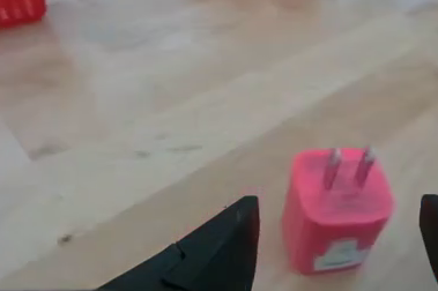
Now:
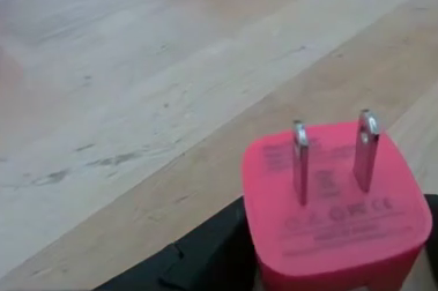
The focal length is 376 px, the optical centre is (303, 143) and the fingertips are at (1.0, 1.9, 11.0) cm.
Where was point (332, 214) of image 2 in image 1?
[342, 197]
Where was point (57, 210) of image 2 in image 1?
[143, 179]
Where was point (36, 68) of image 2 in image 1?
[113, 71]
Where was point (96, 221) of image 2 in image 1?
[171, 189]
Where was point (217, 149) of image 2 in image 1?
[254, 151]
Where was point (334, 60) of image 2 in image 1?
[336, 100]
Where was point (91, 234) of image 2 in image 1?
[168, 197]
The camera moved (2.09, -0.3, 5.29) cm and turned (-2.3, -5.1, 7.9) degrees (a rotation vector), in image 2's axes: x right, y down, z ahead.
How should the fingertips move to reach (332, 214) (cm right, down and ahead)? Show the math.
Match in image 1: (342, 197)
Lens distortion: small
Corrected for the turn = (342, 197) rotated by (2.3, 5.1, -7.9) degrees = (382, 174)
Parallax in x = 382 - 332 = 50 px
Pixels from centre = 382 - 303 = 79 px
Depth = (focal length · move right - pixels from centre · move ahead) / parallax = (376 · 2.09 - 79 · 5.29) / 50 = (785.84 - 417.91) / 50 = 367.93 / 50 = 7.4 cm
Right of the camera = (x - centre x) · depth / focal length = (332 - 303) · 7.4 / 376 = 0.6 cm
Down from the camera = (y - centre y) · depth / focal length = (214 - 143) · 7.4 / 376 = 1.4 cm
From the fingertips = (right, down, depth) - fingertips = (0.6, 1.4, 7.4) - (1.0, 1.9, 11.0) = (-0.4, -0.5, -3.6) cm
If I closed now, would that point be between the fingertips? maybe
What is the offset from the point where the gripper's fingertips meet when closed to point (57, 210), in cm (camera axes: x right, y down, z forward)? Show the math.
Match in image 1: (143, 179)
Lens distortion: small
Corrected for the turn = (143, 179) rotated by (2.3, 5.1, -7.9) degrees = (187, 182)
Parallax in x = 187 - 57 = 130 px
Pixels from centre = 187 - 303 = -116 px
Depth = (focal length · move right - pixels from centre · move ahead) / parallax = (376 · 2.09 - (-116) · 5.29) / 130 = (785.84 - (-613.64)) / 130 = 1399.48 / 130 = 10.8 cm
Right of the camera ≈ -7.2 cm
Down from the camera ≈ 2.0 cm
From the fingertips = (right, down, depth) - fingertips = (-7.2, 2.0, 10.8) - (1.0, 1.9, 11.0) = (-8.2, 0.1, -0.2) cm
If I closed now, would that point be between the fingertips? no
